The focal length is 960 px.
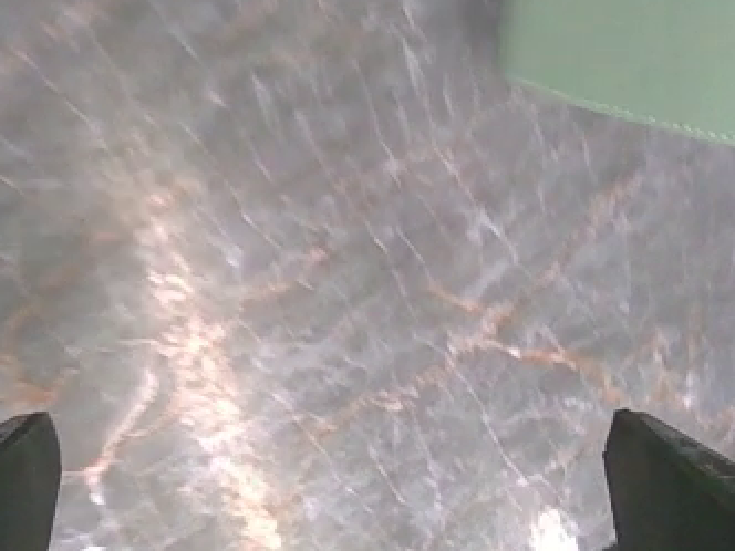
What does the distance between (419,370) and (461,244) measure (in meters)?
0.041

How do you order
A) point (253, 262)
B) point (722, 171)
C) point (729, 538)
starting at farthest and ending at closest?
1. point (722, 171)
2. point (253, 262)
3. point (729, 538)

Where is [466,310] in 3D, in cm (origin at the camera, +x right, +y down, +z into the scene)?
(3.0, 1.1, 30.1)

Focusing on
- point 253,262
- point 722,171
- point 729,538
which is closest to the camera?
point 729,538

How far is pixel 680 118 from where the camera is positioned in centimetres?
24.4

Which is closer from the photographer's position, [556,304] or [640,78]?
[640,78]

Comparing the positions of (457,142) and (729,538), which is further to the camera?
(457,142)

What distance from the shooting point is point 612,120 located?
31.9 centimetres

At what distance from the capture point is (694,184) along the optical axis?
0.341m

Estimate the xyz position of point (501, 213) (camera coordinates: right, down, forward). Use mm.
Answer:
(41, -19, 302)

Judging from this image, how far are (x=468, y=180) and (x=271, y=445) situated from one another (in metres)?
0.099

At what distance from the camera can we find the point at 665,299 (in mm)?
341

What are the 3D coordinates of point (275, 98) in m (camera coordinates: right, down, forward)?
(-0.025, -0.048, 0.261)

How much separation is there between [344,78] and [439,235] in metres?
0.056

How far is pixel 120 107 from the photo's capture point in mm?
241

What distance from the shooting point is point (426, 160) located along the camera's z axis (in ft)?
0.939

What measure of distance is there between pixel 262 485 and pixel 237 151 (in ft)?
0.313

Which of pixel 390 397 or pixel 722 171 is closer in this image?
pixel 390 397

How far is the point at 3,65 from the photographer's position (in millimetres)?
227

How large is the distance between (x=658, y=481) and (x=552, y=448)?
0.203 metres

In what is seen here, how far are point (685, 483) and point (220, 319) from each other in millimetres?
165

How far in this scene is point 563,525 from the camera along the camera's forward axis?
33.3 cm

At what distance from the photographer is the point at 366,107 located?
0.900 ft
